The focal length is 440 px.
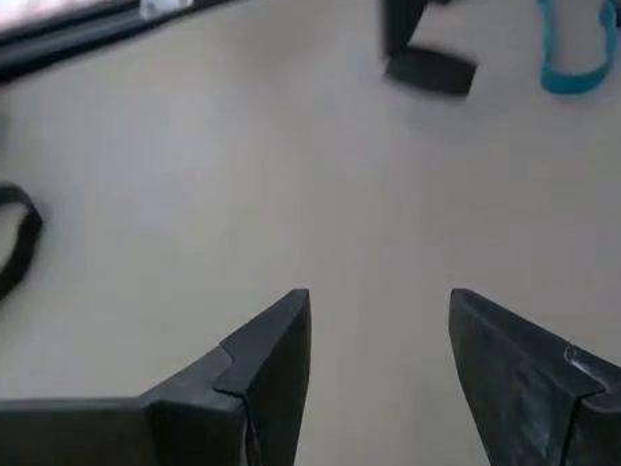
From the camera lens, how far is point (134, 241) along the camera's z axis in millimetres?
288

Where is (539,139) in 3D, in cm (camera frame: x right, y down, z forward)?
(14.1, -5.7, 26.1)

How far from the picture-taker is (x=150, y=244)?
0.929 ft

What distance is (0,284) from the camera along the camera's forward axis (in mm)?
284

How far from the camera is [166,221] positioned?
0.292 meters

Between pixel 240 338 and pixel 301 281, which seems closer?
pixel 240 338

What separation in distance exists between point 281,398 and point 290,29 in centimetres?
37.0

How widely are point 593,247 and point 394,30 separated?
0.151 metres

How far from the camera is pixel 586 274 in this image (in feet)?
0.685

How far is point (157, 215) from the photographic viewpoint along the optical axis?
0.296 metres

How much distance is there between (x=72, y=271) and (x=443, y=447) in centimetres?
23.9

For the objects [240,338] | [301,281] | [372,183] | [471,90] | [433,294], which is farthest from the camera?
[471,90]

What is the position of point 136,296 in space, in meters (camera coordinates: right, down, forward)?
(-0.101, 0.037, 0.263)

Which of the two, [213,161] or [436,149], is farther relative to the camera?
[213,161]

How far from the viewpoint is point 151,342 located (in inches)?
9.59

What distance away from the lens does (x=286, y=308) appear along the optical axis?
9.4cm

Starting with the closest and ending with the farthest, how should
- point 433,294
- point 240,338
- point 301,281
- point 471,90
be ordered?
point 240,338 → point 433,294 → point 301,281 → point 471,90

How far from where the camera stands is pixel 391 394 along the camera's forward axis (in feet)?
0.655

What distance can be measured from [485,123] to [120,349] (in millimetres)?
257

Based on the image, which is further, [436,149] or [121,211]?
[121,211]

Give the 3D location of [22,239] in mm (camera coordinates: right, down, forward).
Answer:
(-187, 4, 298)

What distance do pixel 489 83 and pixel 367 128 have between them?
0.091 m

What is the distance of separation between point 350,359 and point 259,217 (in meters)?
0.108
